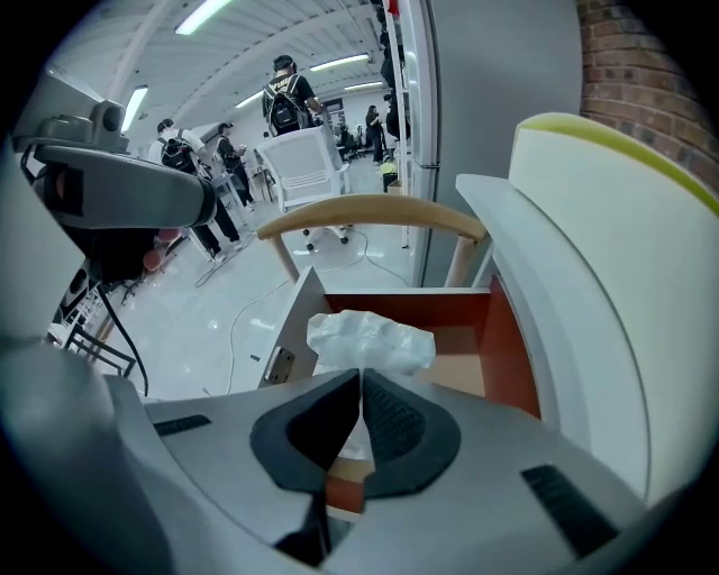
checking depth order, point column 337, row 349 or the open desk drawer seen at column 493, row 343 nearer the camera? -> point column 337, row 349
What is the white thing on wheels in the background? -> An office chair
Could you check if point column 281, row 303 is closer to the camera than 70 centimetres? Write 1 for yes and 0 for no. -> 0
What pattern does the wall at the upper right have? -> Brick pattern
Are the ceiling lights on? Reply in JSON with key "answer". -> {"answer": "yes"}
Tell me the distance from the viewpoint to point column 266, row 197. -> 281.3 centimetres
